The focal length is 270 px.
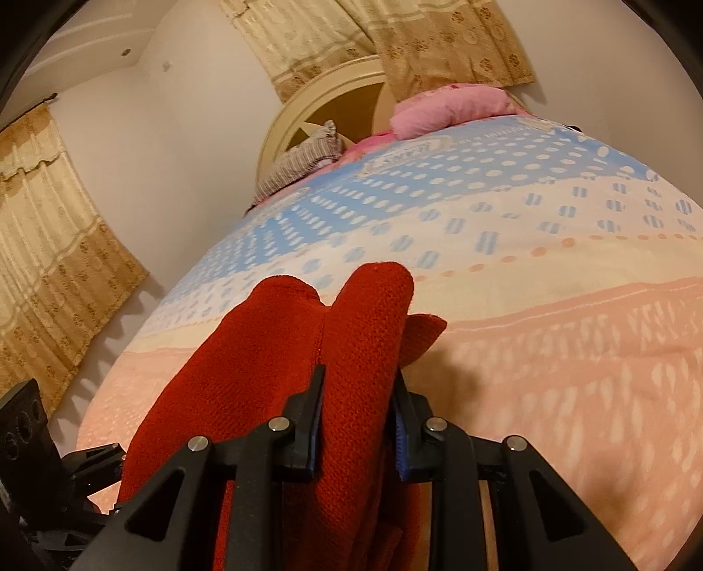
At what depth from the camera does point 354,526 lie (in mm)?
65

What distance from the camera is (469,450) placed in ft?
0.205

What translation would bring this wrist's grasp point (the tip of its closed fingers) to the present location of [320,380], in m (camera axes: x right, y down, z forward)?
(-0.013, -0.008, -0.033)

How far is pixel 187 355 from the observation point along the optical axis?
403 mm

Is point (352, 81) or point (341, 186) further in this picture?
point (352, 81)

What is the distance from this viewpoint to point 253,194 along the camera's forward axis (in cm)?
195.6

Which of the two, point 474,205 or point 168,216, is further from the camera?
point 168,216

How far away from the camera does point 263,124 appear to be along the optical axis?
152.7cm

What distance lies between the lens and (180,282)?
98.5cm

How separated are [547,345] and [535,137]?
1.936 ft

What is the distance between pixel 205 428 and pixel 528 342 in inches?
8.54

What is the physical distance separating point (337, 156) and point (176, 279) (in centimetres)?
146.3

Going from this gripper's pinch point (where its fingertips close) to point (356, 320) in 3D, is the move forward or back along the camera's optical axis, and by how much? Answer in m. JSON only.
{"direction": "back", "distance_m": 0.028}

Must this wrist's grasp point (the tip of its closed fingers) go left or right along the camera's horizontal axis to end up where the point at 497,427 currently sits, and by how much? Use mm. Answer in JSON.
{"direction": "right", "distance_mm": 83}

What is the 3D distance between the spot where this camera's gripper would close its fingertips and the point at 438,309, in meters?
0.126

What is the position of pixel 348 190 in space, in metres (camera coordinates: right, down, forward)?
(-0.015, -0.291, 0.662)

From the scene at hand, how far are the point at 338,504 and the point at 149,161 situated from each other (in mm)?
2510

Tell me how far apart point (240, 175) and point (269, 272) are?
6.089 ft

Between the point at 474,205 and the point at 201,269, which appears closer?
the point at 474,205

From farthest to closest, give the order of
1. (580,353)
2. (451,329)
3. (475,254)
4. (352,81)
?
(352,81) → (475,254) → (451,329) → (580,353)

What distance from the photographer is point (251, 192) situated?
1.946m

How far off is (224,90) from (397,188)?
1898 mm

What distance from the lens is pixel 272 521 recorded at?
4.3 centimetres

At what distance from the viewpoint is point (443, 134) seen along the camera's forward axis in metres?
0.794

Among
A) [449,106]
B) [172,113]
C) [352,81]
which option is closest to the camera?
[449,106]

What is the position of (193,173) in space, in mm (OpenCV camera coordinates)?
(-1436, -1153, 1898)

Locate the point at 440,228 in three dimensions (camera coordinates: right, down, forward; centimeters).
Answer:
(10.6, -9.1, 31.0)
